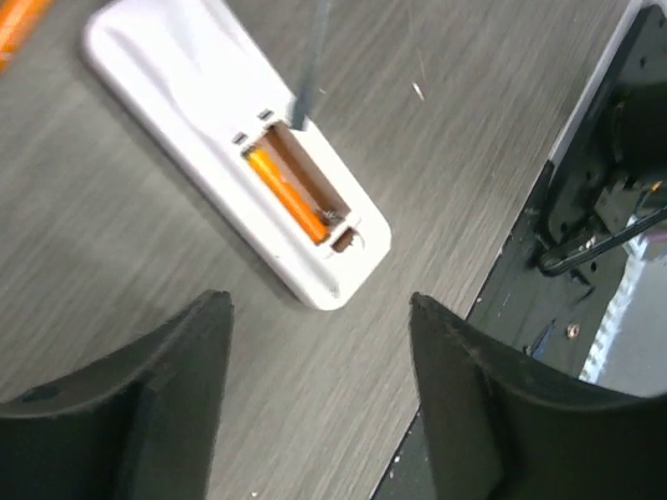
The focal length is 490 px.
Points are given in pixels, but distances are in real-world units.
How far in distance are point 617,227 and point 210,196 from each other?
25.8cm

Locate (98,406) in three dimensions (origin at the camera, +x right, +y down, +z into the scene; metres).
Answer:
(-0.031, 0.021, 0.064)

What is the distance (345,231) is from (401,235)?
0.048 metres

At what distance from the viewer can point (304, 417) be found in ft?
0.684

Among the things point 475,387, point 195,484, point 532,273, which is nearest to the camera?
point 475,387

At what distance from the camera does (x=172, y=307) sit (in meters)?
0.177

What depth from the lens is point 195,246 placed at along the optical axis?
18.1cm

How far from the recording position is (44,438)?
0.050 m

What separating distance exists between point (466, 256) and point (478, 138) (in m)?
0.063

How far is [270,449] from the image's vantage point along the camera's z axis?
0.657 ft

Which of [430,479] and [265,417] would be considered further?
[430,479]

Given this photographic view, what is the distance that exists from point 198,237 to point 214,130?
0.135 feet

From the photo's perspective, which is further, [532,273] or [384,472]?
[532,273]

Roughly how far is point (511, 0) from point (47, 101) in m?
0.239

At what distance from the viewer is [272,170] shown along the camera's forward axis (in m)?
0.174

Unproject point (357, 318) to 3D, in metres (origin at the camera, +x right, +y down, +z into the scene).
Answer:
(0.011, 0.031, 0.220)

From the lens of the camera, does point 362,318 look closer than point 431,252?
Yes

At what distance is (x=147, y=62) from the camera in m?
0.153

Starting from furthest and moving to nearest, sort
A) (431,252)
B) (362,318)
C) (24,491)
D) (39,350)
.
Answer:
1. (431,252)
2. (362,318)
3. (39,350)
4. (24,491)

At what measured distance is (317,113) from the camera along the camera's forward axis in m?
0.205

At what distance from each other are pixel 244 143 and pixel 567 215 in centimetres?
20.7

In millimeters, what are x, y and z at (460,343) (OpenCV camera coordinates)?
(26, 19, 99)

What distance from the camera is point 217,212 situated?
0.185 m
